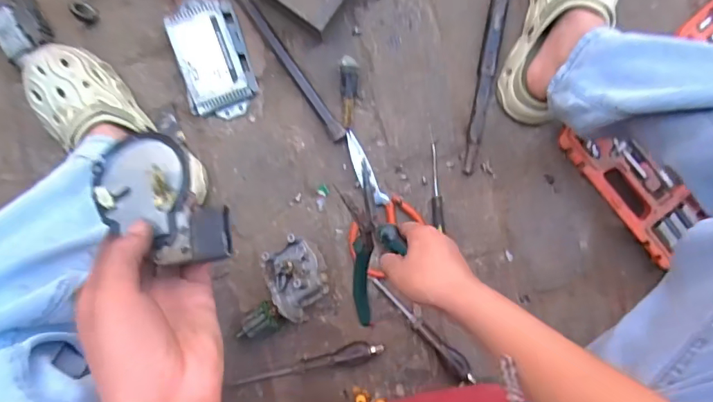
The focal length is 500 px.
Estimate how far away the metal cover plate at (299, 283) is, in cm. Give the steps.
Edge pixels: (261, 258), (304, 318)
Real size across the line of sight ~ 9.8 cm
Size in the image = sqrt((304 - 261)**2 + (318 - 258)**2) = 74 px
Distance = focal length * real size / size in the image = 500 * 9.8 / 74 = 66.2 cm
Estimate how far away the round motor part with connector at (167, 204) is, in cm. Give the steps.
Edge pixels: (95, 206), (227, 206)
Real size across the line of sight ~ 8.5 cm
Size in the image = 227 - 95 = 132 px
Distance = focal length * real size / size in the image = 500 * 8.5 / 132 = 32.2 cm
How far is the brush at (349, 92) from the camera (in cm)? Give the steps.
Edge pixels: (348, 55), (348, 128)
Real size across the line of sight ~ 9.8 cm
Size in the image = 128 - 55 = 73 px
Distance = focal length * real size / size in the image = 500 * 9.8 / 73 = 67.1 cm
